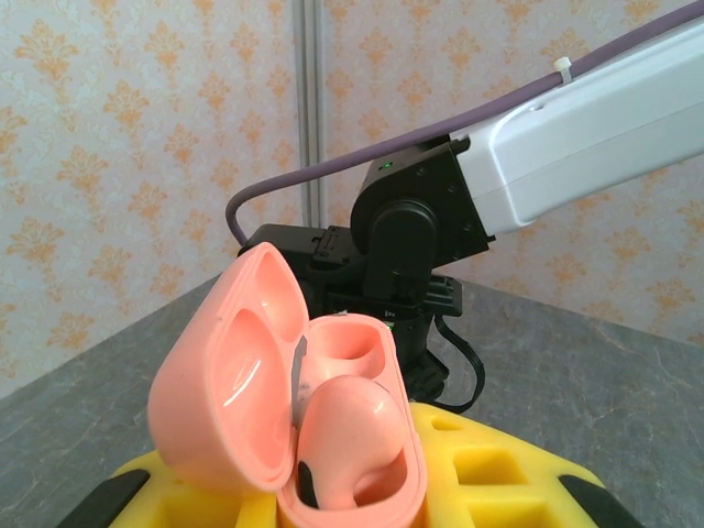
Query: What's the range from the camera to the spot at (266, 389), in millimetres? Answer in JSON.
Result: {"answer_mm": 67}
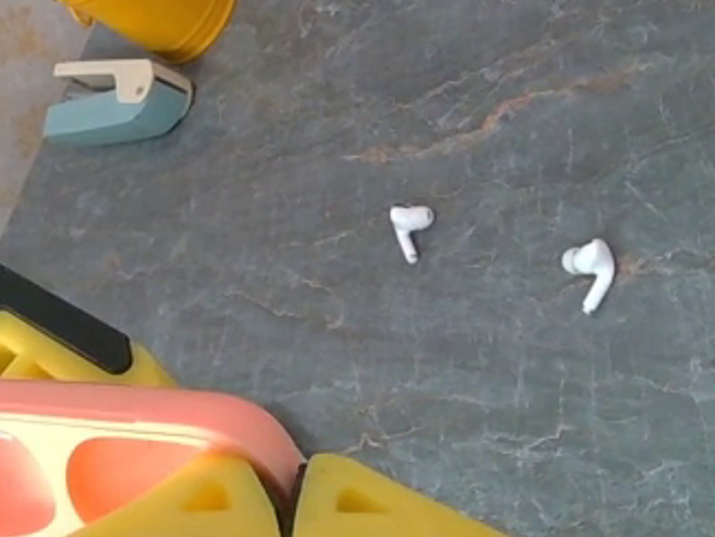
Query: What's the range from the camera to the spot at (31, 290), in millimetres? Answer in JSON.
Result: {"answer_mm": 145}
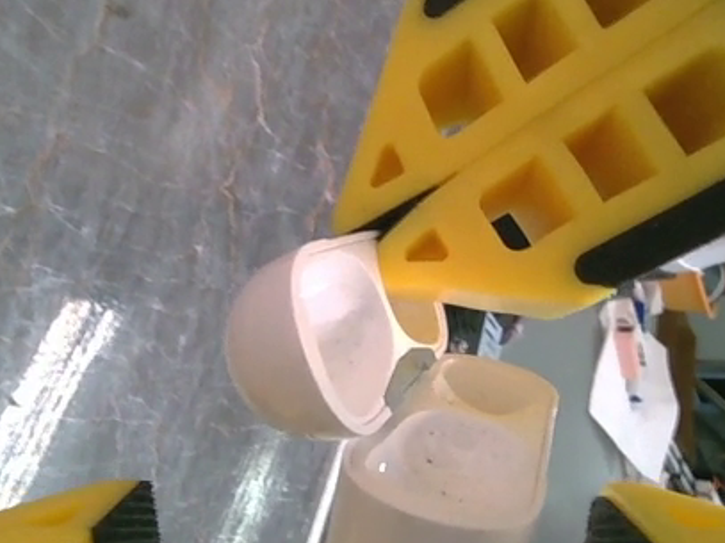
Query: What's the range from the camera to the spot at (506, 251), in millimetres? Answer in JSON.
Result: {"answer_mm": 93}
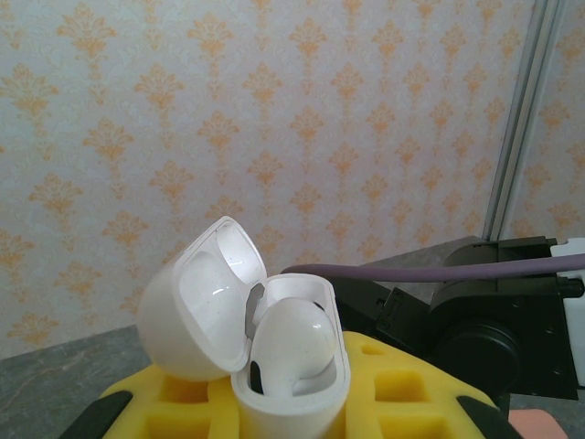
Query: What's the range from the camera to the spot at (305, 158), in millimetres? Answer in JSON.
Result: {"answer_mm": 587}
